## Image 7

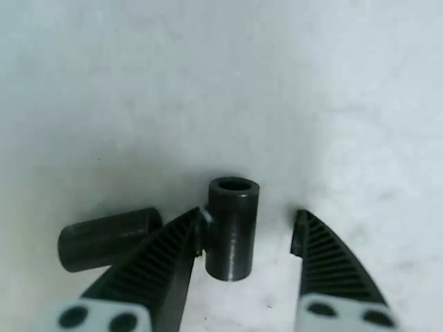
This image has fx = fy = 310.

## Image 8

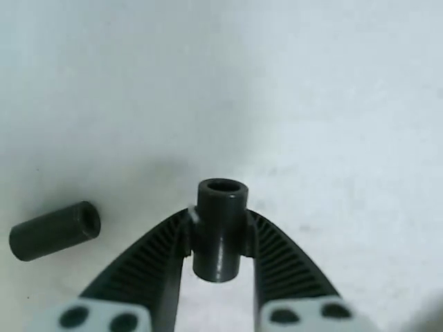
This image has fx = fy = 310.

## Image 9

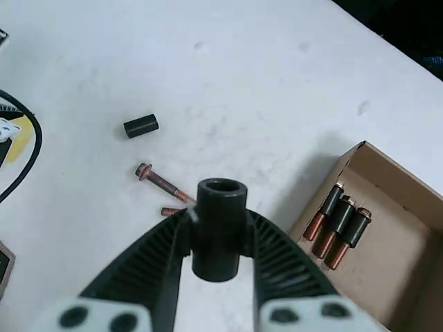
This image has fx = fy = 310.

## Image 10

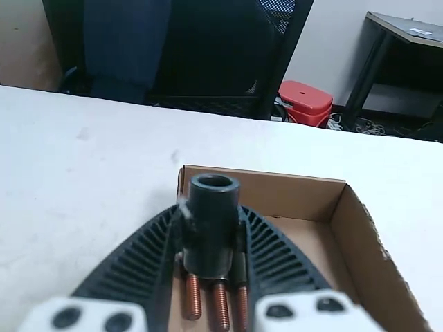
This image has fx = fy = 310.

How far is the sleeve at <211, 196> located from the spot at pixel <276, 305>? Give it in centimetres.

about 5.0 cm

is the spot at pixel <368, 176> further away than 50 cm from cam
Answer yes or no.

no

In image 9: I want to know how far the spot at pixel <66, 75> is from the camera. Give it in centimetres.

about 34.5 cm

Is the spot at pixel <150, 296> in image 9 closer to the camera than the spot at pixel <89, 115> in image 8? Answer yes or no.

yes

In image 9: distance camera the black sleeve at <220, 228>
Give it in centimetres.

about 11.9 cm

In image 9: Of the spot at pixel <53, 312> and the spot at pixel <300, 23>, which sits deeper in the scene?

the spot at pixel <300, 23>

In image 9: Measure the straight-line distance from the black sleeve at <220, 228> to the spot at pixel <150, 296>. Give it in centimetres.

about 4.1 cm

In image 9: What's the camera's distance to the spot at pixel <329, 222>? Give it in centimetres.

about 32.8 cm

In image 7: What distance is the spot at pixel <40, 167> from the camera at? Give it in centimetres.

about 13.2 cm

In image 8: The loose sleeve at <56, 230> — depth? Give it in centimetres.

about 12.6 cm

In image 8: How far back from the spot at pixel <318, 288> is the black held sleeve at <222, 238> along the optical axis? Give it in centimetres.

about 2.7 cm

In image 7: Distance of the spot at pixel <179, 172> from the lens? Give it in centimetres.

about 13.0 cm

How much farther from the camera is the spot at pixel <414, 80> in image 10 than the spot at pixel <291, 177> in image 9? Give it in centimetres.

131.3 cm

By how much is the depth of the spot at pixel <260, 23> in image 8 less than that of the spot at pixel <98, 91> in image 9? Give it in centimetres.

22.9 cm

